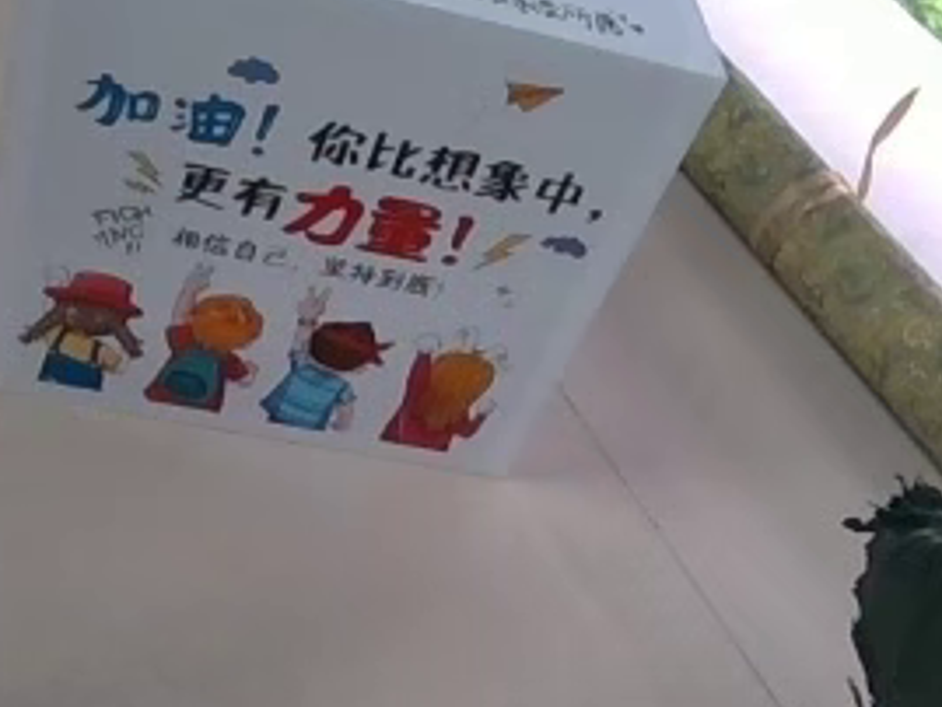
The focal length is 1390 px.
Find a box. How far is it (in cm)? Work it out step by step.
Position in the image: (348, 134)
Endpoints: (14, 44), (670, 171)
Size in the image = √((670 − 14)² + (171 − 44)²) = 668 px
Physical size ≈ 17.0 cm
Distance = focal length × physical size / size in the image = 1390 × 17.0 / 668 = 35.4 cm
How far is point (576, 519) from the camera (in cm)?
41.8
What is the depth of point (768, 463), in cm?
45.6
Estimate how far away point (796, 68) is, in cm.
62.3
